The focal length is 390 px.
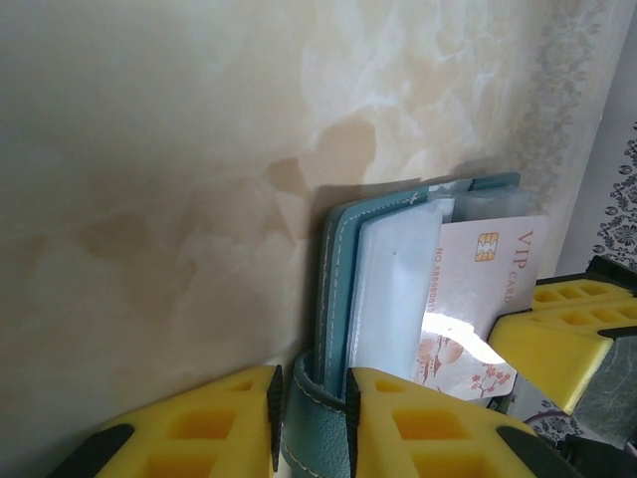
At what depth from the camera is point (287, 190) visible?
0.084 m

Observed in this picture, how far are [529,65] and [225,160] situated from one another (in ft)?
0.640

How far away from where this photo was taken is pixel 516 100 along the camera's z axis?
195 mm

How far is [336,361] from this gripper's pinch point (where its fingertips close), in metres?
0.011

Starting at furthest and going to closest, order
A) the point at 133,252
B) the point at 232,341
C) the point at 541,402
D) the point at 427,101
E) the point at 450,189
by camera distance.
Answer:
the point at 541,402 → the point at 450,189 → the point at 427,101 → the point at 232,341 → the point at 133,252

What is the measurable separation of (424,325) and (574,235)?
57.0 cm

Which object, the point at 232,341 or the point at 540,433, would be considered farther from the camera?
the point at 540,433

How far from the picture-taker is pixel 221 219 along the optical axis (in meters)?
0.072

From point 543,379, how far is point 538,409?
0.660 m

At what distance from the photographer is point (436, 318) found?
0.484ft

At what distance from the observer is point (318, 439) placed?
0.318 ft

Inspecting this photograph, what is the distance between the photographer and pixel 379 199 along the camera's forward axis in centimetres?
10.5

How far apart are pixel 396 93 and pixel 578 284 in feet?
0.462

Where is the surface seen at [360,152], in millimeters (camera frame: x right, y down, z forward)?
(13, -23, 102)

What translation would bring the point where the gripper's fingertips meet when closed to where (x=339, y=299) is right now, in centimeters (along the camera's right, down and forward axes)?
(0.6, -2.0, 0.4)

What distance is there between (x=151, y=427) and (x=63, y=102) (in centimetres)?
5.0

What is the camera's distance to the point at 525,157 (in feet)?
0.801

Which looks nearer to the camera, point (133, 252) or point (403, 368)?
point (133, 252)

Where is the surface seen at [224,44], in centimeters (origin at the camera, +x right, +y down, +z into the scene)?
(-1.4, -3.2, 6.3)

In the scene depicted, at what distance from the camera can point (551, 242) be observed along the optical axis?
0.467 meters

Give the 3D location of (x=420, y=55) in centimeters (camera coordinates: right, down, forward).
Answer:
(3.1, -5.4, 11.2)

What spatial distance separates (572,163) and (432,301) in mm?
378

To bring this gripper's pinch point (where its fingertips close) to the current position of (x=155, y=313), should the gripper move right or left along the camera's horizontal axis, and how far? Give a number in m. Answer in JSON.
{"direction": "left", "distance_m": 0.028}

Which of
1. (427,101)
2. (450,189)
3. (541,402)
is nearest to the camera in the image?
(427,101)

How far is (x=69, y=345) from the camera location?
5.7 cm

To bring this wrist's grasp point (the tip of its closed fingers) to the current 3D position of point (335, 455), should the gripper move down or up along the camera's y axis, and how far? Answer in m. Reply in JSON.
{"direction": "down", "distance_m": 0.019}

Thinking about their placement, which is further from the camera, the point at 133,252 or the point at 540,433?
the point at 540,433
